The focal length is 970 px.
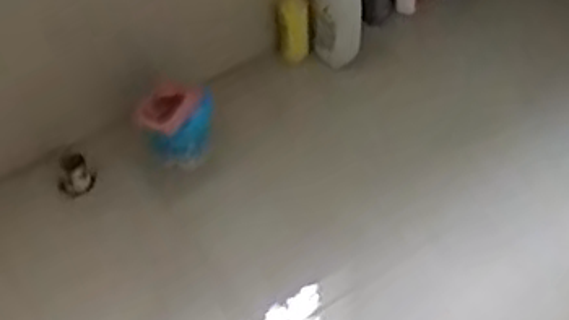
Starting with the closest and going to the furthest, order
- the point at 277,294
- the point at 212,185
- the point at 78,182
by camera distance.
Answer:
the point at 78,182
the point at 212,185
the point at 277,294

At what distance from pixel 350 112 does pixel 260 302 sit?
557 millimetres

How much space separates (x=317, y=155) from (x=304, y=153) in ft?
0.121

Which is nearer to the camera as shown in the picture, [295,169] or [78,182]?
[78,182]

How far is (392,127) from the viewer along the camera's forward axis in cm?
212.1

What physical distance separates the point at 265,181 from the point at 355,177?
0.228 m

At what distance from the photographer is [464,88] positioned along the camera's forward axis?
214.5 centimetres

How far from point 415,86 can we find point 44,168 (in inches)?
31.89

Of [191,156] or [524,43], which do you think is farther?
[524,43]

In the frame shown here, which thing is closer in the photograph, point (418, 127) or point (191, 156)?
point (191, 156)

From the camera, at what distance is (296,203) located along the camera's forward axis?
2130 mm

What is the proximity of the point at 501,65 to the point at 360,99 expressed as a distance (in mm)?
349

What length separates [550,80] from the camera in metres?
2.128

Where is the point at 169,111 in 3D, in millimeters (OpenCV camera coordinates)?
(-210, -90, 1794)

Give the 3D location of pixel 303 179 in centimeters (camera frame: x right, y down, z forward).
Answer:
(4.1, 4.2, 209.3)

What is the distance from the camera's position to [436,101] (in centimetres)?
212.9

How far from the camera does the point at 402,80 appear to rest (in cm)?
209.0

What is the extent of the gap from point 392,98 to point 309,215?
32.9 centimetres

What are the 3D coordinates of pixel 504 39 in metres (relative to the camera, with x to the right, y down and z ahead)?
(0.492, -0.269, 2.132)

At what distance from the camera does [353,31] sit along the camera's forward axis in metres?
1.998

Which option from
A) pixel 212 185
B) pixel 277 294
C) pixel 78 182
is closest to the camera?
pixel 78 182

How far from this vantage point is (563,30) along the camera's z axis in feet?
6.997

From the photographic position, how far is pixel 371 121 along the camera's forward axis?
208.8cm
